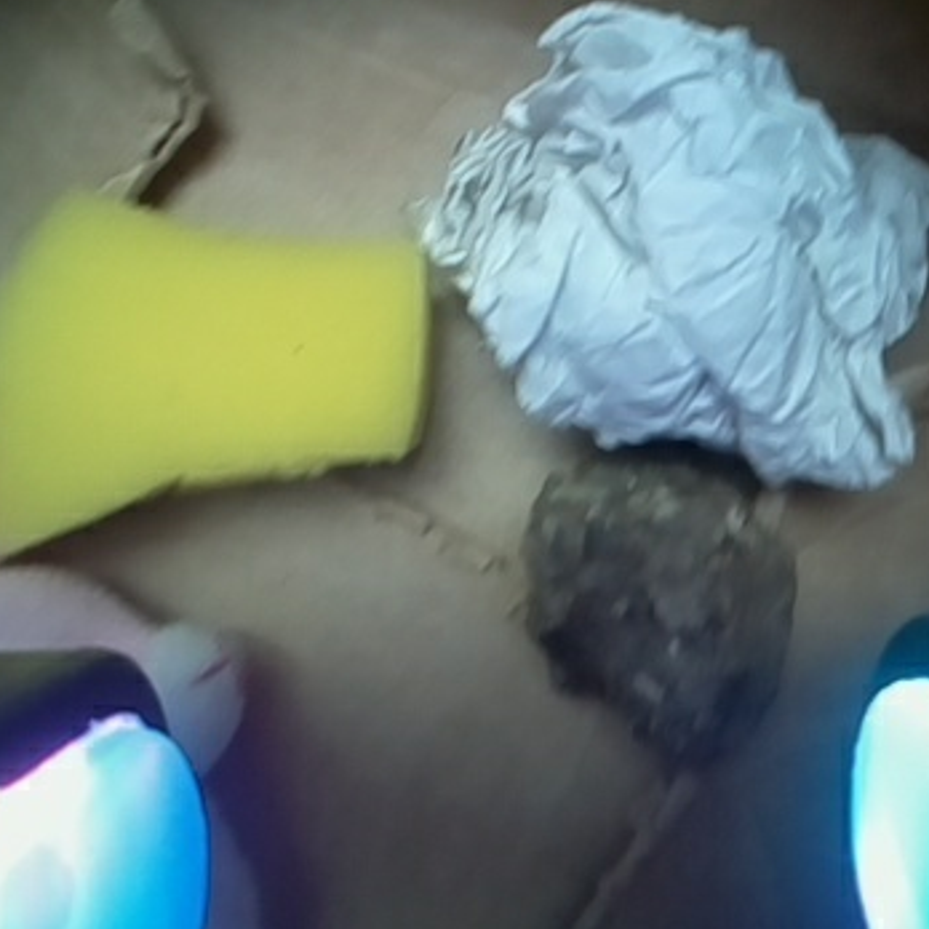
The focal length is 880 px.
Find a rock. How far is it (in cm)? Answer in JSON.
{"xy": [660, 596], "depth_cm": 9.7}
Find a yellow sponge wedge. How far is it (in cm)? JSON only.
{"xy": [161, 356], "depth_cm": 10.4}
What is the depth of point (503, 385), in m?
0.13
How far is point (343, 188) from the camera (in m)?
0.13
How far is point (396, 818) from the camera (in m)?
0.13
